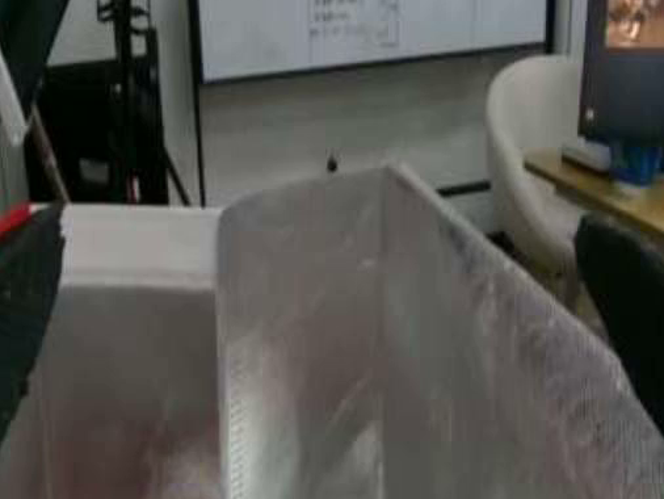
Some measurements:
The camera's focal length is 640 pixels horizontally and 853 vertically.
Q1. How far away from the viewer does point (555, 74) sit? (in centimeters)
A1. 252.9 cm

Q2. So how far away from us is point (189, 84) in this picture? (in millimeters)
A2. 2553 mm

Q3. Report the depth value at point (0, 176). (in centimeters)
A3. 204.9 cm

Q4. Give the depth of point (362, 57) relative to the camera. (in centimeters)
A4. 257.8 cm

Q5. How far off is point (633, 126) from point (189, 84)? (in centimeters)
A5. 174.6 cm

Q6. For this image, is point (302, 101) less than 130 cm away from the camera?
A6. No

